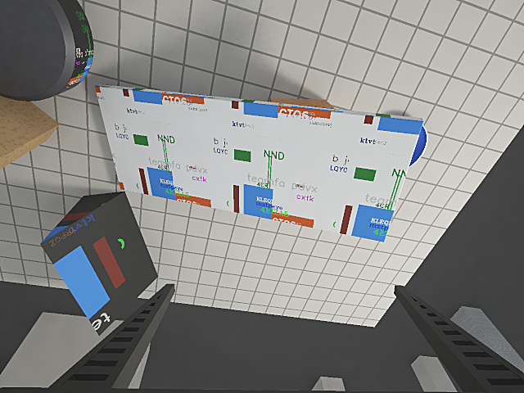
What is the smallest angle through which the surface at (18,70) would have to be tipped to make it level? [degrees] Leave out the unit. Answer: 0
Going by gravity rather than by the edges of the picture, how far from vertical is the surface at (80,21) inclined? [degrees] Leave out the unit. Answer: 0
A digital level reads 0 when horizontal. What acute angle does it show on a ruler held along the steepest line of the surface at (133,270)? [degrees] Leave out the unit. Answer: 60
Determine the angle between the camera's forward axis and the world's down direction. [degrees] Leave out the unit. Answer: 31
